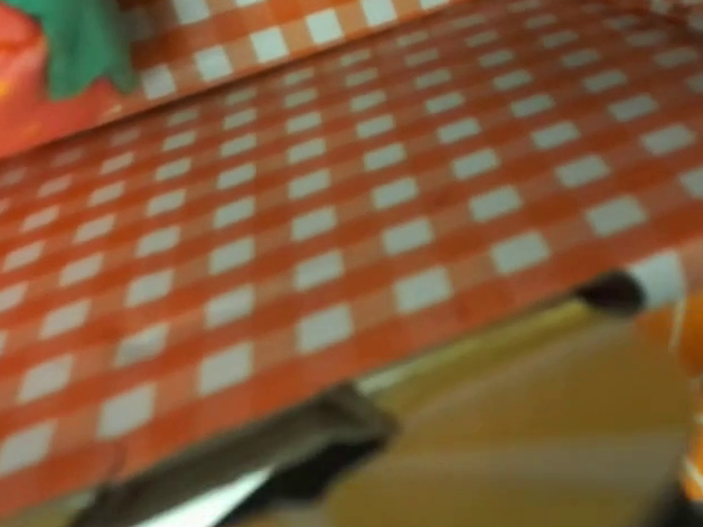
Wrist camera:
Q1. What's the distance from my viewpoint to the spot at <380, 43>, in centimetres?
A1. The camera is 15.5 centimetres from the spot at <380, 43>.

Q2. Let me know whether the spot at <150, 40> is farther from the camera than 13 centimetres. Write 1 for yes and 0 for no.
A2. 1

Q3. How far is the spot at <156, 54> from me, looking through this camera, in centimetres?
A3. 16.2 centimetres or so.

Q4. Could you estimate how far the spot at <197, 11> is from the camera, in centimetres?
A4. 16.0 centimetres or so.

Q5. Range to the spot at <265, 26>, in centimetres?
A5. 16.1 centimetres.

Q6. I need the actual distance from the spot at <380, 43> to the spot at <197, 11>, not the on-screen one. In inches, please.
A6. Somewhere around 1.4 inches.

